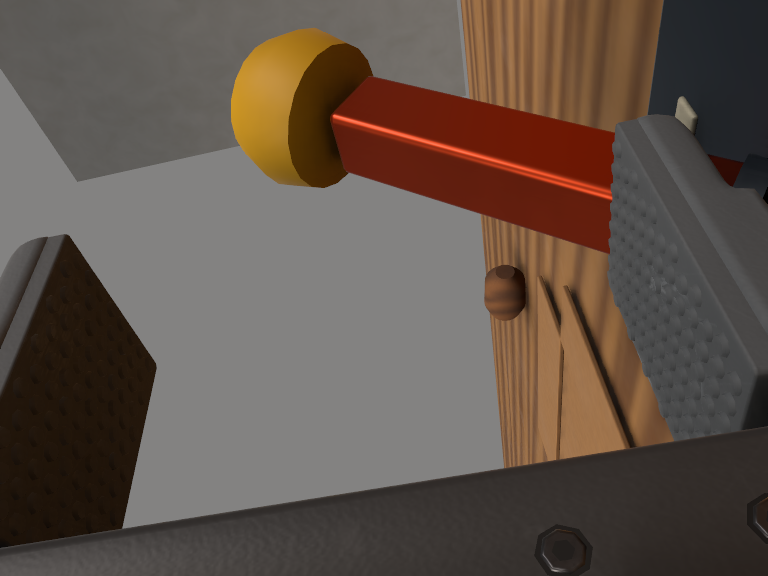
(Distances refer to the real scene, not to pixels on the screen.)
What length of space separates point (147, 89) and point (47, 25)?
3.450 feet

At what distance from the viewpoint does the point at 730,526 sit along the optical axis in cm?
5.9

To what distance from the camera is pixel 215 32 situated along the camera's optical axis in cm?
685.8

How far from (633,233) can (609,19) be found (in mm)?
143

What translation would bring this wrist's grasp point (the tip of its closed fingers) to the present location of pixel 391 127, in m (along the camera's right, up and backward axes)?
(0.007, 0.030, -0.024)

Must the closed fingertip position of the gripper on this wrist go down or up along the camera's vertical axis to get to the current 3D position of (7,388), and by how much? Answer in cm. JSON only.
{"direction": "down", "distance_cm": 1.9}

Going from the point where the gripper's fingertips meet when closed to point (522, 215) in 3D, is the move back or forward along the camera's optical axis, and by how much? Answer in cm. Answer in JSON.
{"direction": "forward", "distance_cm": 1.8}

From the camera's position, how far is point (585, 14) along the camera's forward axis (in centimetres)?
25.3

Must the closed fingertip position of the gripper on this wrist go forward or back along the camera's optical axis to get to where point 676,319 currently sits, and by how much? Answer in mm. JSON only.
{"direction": "back", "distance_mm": 32}

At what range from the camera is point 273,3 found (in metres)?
6.71

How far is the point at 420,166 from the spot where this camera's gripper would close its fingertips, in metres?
0.04

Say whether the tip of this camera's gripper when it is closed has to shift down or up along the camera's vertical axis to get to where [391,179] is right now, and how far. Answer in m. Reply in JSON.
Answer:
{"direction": "up", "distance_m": 0.020}

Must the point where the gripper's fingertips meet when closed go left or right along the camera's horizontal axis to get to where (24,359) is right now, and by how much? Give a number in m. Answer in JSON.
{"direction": "left", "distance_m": 0.048}

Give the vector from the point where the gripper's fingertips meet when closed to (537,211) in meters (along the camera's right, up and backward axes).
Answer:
(0.037, 0.011, -0.015)

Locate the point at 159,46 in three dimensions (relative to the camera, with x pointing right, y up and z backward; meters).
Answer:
(-2.203, 2.370, -6.895)

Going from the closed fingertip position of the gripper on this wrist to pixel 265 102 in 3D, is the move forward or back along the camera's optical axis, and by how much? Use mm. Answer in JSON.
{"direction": "forward", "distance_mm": 31}

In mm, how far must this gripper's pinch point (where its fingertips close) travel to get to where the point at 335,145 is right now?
52

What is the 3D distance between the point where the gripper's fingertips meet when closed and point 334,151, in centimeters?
5.2

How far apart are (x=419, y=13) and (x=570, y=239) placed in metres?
7.35

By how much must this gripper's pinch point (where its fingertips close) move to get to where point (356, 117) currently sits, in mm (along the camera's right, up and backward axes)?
(-1, 33, -28)
